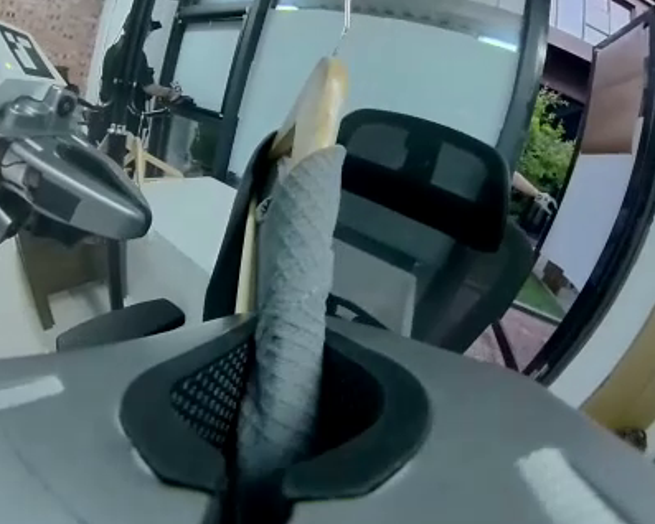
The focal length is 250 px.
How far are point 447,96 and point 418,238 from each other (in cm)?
103.7

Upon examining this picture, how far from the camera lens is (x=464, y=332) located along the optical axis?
1.491ft

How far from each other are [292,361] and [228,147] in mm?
1798

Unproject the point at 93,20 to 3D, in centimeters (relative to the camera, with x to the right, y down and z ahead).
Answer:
(-251.2, -247.0, 110.6)

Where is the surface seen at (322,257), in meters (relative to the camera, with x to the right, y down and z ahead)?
(-0.002, -0.001, 0.090)

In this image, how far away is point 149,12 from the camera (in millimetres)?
283

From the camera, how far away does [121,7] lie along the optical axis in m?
1.04

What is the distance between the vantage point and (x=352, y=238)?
19.69 inches

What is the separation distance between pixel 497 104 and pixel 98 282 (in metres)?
2.33

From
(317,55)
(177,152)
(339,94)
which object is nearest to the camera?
(339,94)

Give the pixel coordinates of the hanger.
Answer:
[314,114]

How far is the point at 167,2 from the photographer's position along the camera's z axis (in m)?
1.03

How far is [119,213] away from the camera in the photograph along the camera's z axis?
12.4 centimetres

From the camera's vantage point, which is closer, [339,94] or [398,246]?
[339,94]

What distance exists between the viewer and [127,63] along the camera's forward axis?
32.9 cm

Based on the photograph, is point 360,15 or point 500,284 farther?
point 360,15

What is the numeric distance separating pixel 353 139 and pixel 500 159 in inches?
9.74

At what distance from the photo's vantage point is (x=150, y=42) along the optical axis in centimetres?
117.2
